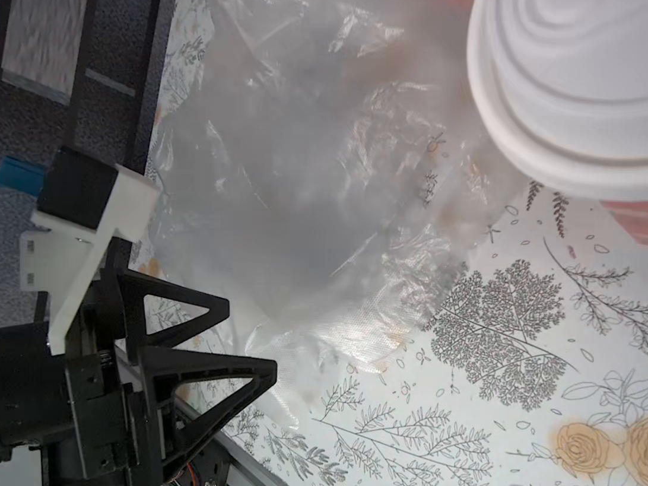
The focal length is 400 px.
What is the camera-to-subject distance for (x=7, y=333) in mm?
211

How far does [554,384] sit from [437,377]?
0.080 meters

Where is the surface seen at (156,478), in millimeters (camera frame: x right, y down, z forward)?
(-83, 110, 195)

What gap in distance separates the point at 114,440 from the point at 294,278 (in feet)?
0.741

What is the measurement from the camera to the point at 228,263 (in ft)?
1.583

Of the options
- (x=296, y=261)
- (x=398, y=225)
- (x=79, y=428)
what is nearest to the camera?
(x=79, y=428)

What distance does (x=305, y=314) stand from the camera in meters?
0.383

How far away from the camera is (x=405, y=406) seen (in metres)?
0.296

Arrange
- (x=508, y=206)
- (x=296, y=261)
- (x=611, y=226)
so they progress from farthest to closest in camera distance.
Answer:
(x=296, y=261), (x=508, y=206), (x=611, y=226)

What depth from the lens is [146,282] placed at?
0.276 meters

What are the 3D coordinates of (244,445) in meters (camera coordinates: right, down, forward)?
(-0.083, 0.203, 0.413)

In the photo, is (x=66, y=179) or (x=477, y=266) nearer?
(x=66, y=179)

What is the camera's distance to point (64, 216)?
0.193 m

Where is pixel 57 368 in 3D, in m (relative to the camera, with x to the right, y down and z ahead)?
(-0.133, 0.060, 0.207)

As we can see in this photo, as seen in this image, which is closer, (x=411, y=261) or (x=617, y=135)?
(x=617, y=135)

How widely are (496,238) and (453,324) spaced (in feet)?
0.213

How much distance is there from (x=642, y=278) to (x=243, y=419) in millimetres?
375

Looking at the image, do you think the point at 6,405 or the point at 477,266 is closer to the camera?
the point at 6,405

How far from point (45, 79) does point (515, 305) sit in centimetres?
69.8

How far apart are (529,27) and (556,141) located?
26 mm

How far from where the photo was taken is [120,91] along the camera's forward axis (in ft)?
2.309

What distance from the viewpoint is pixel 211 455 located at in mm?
438

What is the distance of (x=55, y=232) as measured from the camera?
19.8 cm
